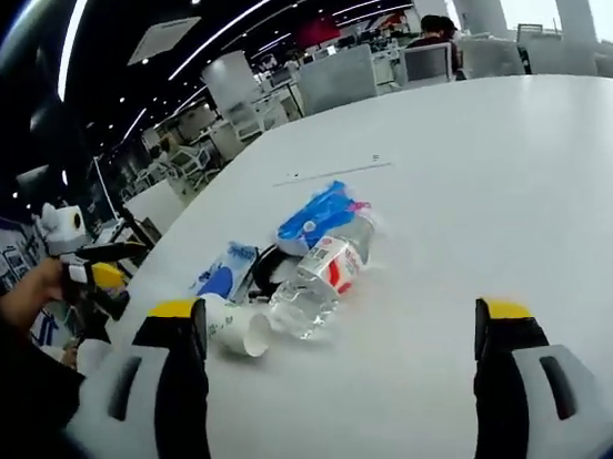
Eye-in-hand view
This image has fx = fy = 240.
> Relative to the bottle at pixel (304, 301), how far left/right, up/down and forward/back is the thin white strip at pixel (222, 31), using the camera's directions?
left by 2.356 m, up by 3.599 m, forward by 3.344 m
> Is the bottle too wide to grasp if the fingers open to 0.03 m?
yep
